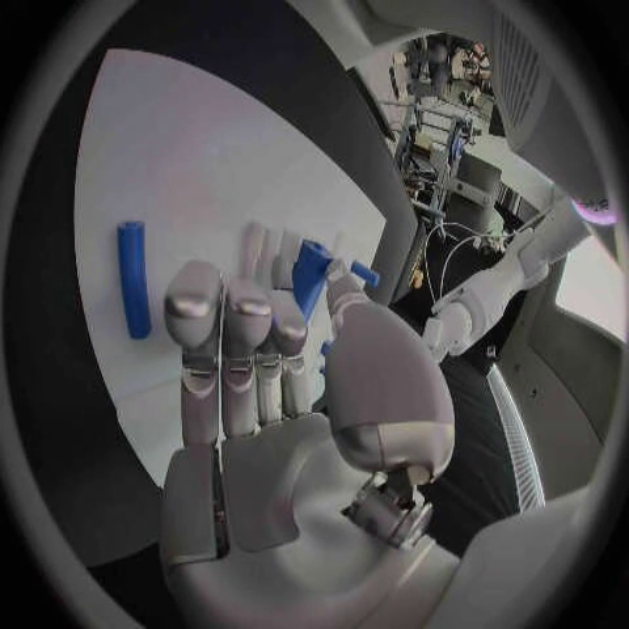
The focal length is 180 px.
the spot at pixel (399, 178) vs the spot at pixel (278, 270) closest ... The spot at pixel (278, 270).
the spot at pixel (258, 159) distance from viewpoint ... 9.8 cm.
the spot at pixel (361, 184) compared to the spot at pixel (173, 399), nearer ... The spot at pixel (173, 399).
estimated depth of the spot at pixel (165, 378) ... 10.8 cm.
